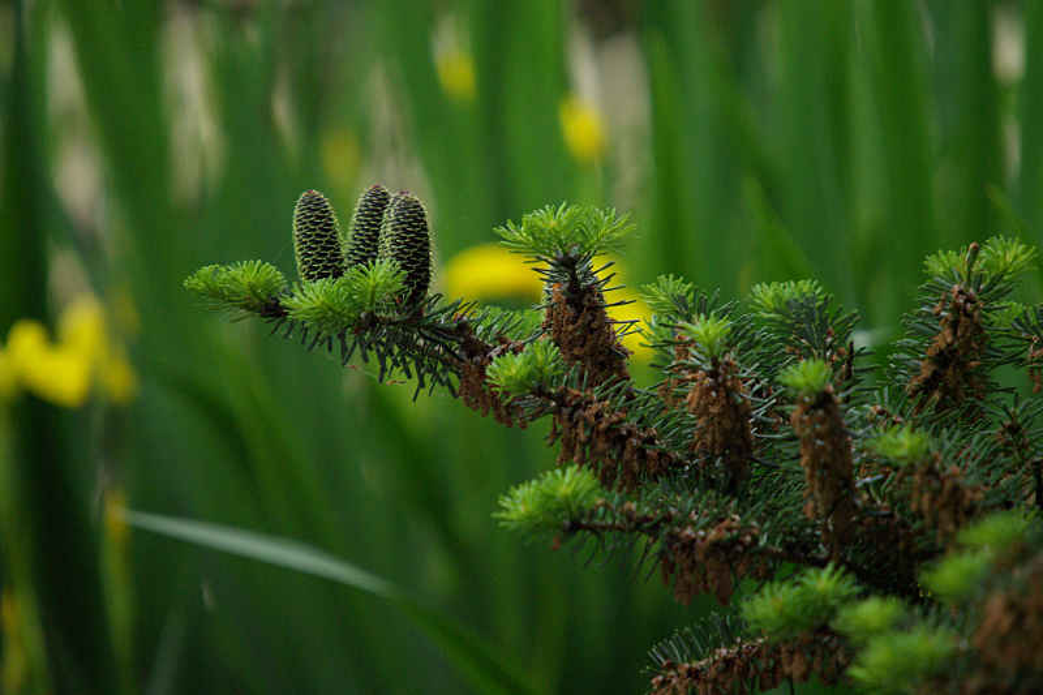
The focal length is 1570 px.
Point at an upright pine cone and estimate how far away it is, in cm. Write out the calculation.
Position in the image: (408, 243)
Endpoints: (399, 193), (419, 301)
Span in pixels = sqrt((419 - 399)**2 + (301 - 193)**2) = 110 px
Physical span ~ 4.6 cm
Distance = focal length * physical span / span in pixels = 1570 * 4.6 / 110 = 65.7 cm
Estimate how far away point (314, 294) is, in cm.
62.5
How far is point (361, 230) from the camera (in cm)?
67.4
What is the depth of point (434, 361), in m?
0.661
